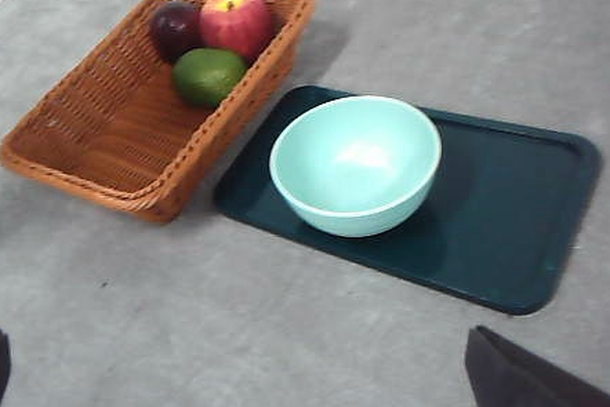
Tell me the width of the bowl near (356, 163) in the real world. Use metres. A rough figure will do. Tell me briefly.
0.12 m
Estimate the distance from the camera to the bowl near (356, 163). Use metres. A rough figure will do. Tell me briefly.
Depth: 0.50 m.
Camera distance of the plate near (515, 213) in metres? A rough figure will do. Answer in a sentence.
I'd say 0.44 m.
